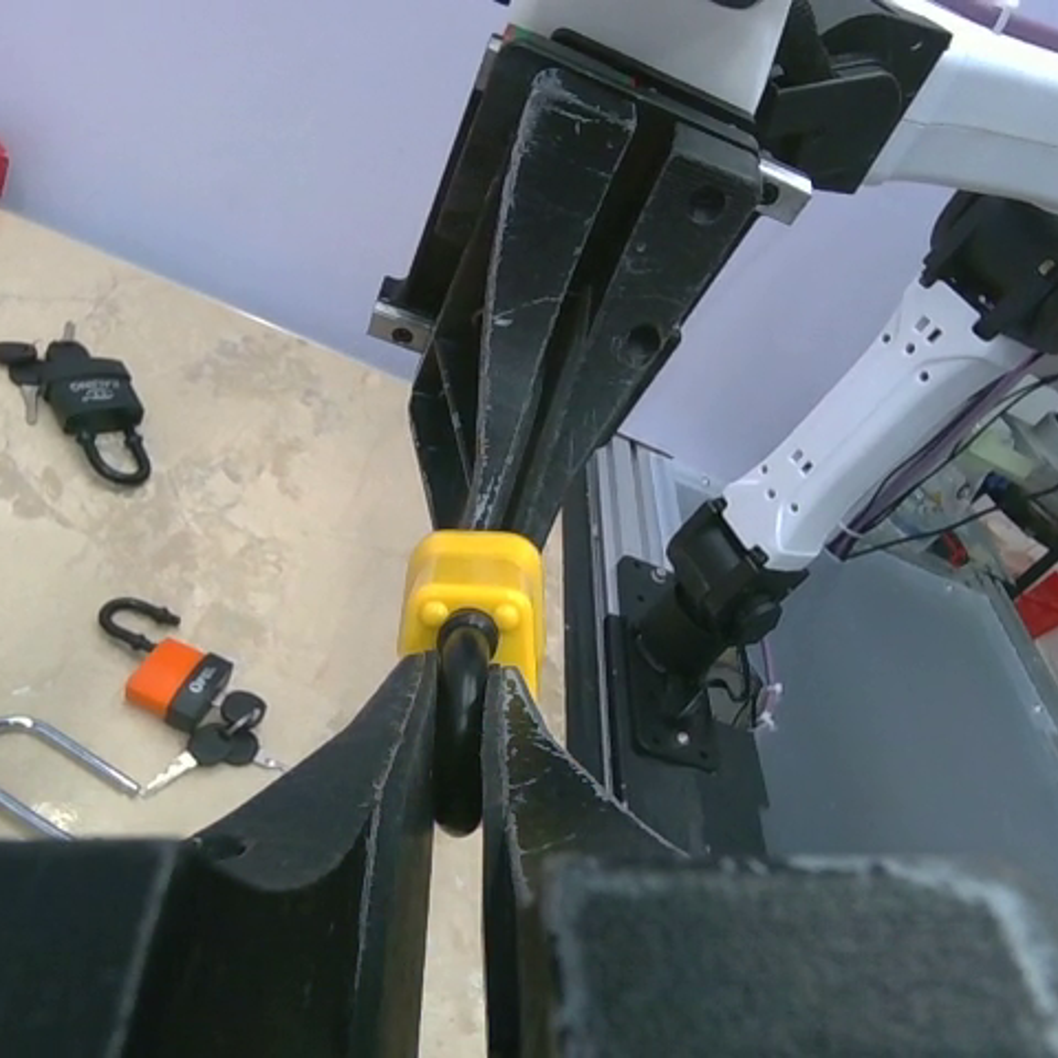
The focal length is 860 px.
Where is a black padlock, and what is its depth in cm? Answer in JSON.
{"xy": [84, 386], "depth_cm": 57.3}
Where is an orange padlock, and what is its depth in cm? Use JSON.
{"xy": [177, 684], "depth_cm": 46.1}
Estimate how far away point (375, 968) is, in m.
0.084
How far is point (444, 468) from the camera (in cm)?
23.0
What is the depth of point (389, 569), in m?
0.625
